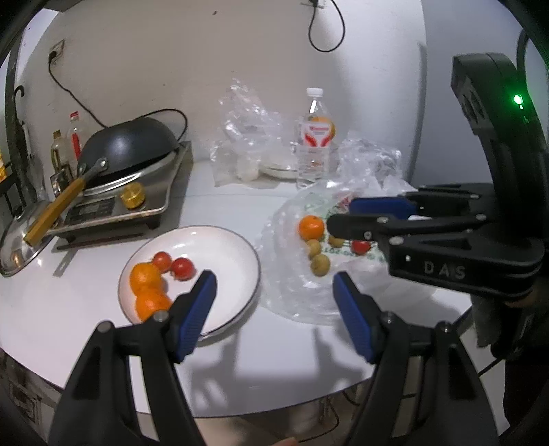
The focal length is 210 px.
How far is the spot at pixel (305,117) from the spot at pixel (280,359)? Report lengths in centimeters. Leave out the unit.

38.9

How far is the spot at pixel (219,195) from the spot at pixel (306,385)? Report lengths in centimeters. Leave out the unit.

39.4

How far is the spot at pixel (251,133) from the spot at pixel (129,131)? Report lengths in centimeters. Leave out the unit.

28.5

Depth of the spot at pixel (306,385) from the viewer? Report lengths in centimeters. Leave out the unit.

14.5

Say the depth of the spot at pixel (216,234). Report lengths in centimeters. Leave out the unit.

28.8

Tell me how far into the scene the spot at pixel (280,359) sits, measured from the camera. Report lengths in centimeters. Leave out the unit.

16.9

